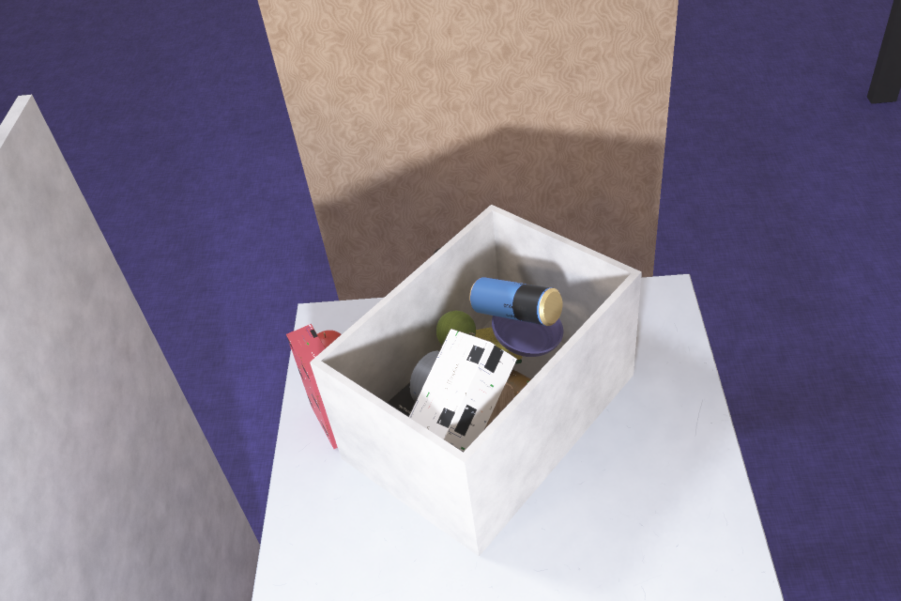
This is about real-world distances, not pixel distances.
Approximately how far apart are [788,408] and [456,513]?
62.22 inches

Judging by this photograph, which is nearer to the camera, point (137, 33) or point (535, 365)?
point (535, 365)

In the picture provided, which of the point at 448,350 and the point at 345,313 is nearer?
the point at 448,350

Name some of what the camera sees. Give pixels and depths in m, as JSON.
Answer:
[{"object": "can", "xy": [516, 300], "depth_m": 1.223}, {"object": "box", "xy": [463, 389], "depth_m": 1.074}]

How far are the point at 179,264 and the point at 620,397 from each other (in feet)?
7.04

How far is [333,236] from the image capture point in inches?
71.85

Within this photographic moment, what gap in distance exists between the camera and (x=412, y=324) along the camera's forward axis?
4.167 feet

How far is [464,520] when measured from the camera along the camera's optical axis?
111.6 centimetres

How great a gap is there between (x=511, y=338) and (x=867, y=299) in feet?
5.85

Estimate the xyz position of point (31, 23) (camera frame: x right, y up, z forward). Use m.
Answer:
(-2.154, 1.421, 4.508)

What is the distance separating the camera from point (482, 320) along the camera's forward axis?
143.2 centimetres

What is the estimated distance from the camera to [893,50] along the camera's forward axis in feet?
10.38

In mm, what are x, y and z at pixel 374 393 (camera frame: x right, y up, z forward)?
(-109, -135, 1269)

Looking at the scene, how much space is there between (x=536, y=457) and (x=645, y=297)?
0.41 m

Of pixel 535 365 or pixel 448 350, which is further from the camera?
pixel 535 365

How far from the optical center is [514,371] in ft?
4.29

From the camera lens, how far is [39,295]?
1.22 metres

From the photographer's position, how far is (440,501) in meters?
1.13
